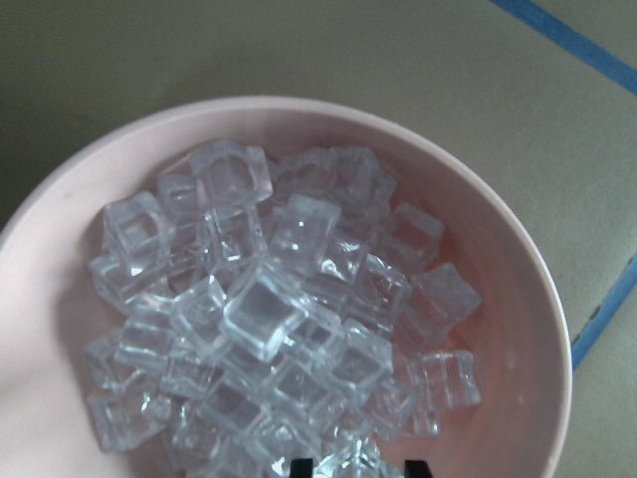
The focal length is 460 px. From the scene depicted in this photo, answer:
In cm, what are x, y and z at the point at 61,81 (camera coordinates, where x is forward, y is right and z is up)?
(22.9, -12.9, 7.8)

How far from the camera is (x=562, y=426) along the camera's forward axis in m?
0.155

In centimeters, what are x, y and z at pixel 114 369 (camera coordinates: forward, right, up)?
(19.2, -8.6, -5.5)

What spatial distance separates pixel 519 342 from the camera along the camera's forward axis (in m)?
0.172

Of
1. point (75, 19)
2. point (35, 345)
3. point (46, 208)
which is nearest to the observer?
point (46, 208)

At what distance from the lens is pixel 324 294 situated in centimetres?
18.9

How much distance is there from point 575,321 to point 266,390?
17.7cm

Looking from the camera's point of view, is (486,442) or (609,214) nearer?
(486,442)

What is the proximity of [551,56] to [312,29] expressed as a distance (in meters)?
0.121

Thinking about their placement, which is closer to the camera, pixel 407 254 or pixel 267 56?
pixel 407 254

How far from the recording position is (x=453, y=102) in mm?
234

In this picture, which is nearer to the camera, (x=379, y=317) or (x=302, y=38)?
(x=379, y=317)

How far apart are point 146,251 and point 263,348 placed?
0.062m

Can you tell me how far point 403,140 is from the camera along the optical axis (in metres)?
0.139

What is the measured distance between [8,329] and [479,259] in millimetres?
176

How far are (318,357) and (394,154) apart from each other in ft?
0.271

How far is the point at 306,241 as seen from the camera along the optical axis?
182 millimetres

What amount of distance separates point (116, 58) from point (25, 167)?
0.241ft

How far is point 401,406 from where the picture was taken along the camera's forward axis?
0.203m

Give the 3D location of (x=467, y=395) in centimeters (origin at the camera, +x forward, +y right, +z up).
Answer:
(20.0, 6.4, -6.9)

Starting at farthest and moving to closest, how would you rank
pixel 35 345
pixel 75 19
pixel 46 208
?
pixel 75 19, pixel 35 345, pixel 46 208

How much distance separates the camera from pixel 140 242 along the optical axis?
18.3 cm

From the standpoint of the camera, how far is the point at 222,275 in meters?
0.184
